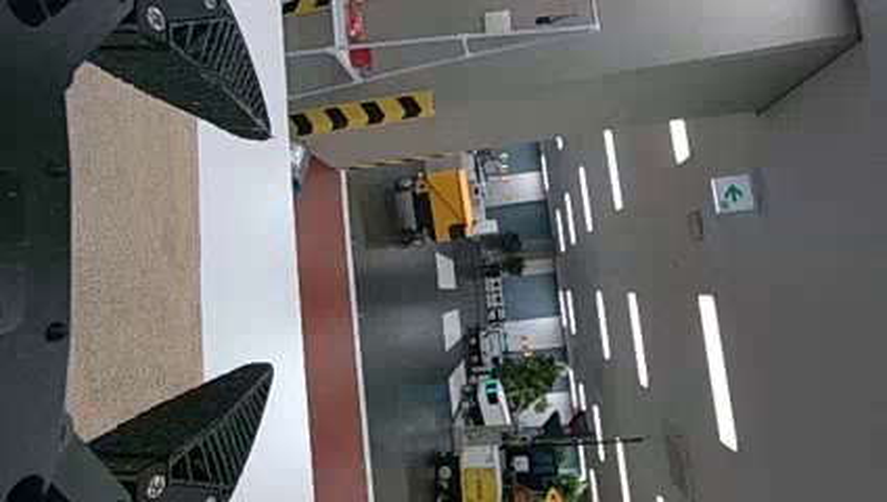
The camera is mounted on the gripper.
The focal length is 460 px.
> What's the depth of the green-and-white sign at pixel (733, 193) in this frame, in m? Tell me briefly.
Measured from the camera, the green-and-white sign at pixel (733, 193) is 2.843 m away.
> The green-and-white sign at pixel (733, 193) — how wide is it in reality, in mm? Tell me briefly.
The real width of the green-and-white sign at pixel (733, 193) is roughly 226 mm.
